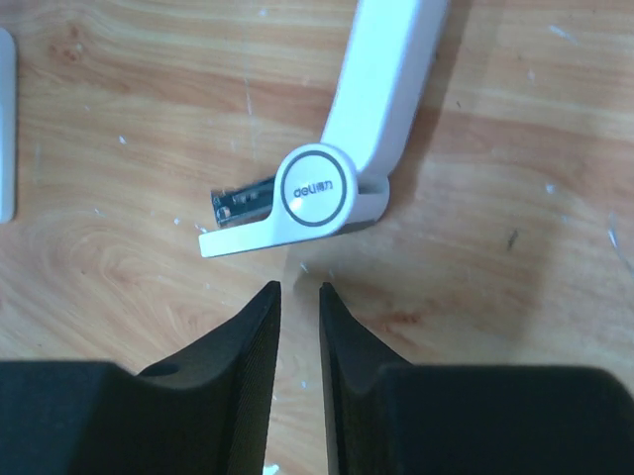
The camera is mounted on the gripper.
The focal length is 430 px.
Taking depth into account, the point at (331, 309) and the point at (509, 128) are 7.0 centimeters apart.
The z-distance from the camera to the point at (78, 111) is 20.4 centimeters.
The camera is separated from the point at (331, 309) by 11.4 centimeters.
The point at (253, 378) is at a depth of 8.8 centimeters.
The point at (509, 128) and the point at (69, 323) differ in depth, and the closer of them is the point at (509, 128).
